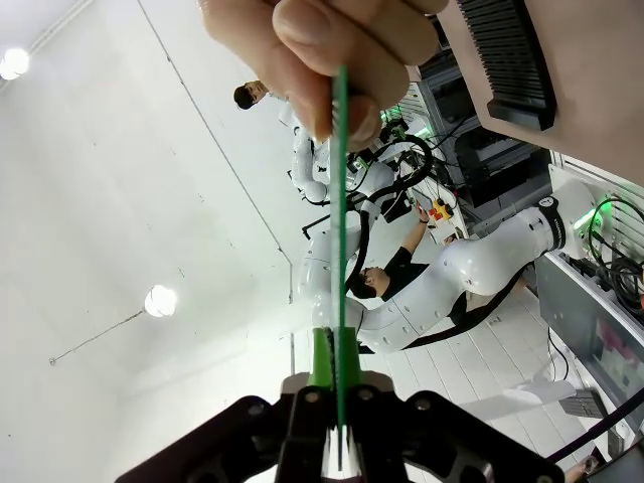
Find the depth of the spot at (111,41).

Approx. 362 cm

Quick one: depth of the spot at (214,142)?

Approx. 456 cm

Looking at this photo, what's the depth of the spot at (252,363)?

Approx. 407 cm

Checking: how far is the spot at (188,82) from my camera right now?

Approx. 411 cm

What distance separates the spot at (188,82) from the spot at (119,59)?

Approx. 106 cm

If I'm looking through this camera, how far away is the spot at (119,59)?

Approx. 376 cm

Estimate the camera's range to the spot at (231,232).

Approx. 526 cm

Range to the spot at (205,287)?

Approx. 561 cm

